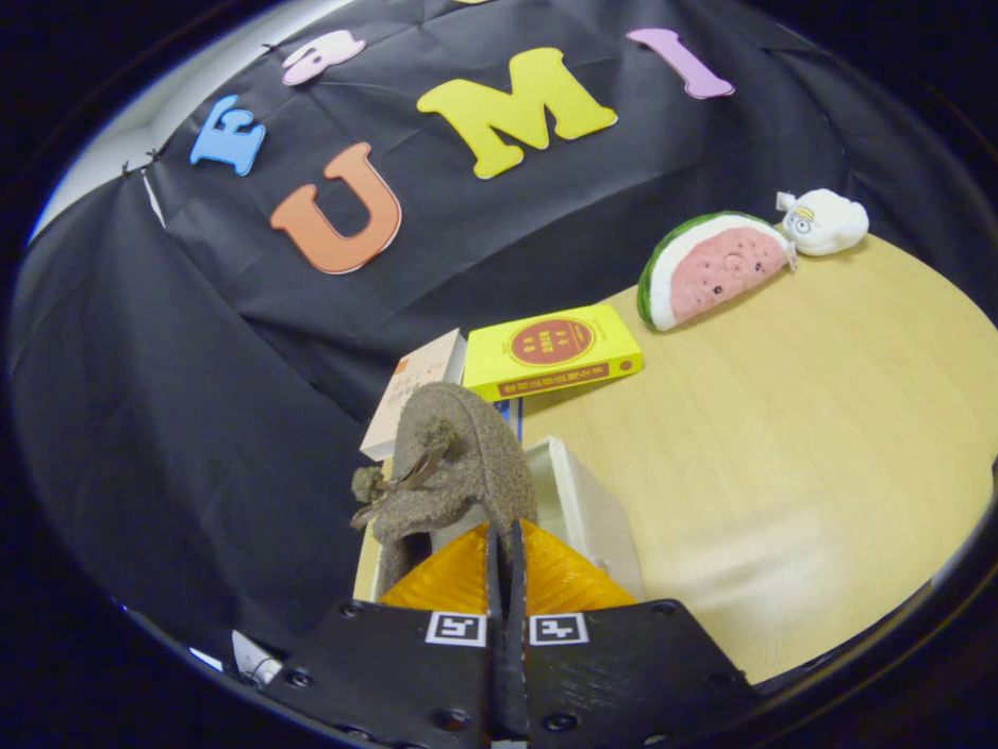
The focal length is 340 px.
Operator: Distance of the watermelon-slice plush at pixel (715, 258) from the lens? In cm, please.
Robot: 43.7 cm
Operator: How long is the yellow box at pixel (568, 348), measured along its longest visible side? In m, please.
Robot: 0.258 m
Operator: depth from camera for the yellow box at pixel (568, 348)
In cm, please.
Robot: 50.0 cm
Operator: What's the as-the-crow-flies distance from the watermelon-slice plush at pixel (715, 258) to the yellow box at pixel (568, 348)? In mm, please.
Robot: 287 mm
